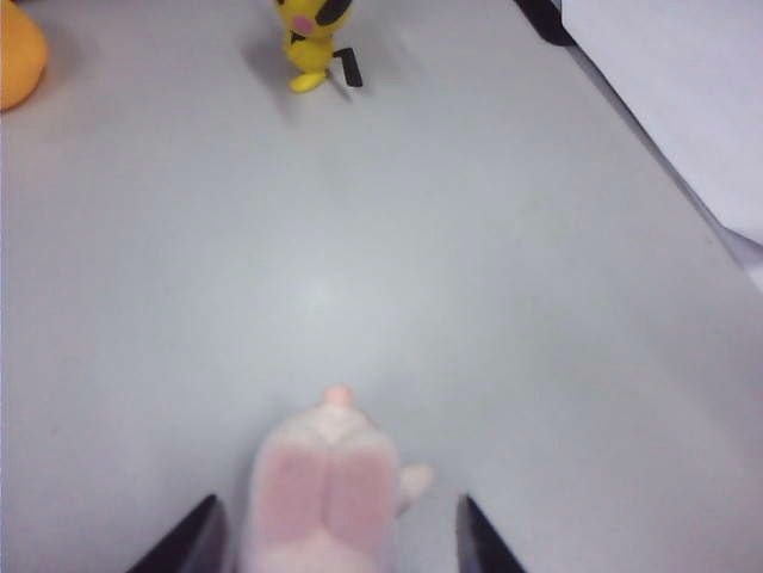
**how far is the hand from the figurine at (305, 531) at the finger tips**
about 1.6 cm

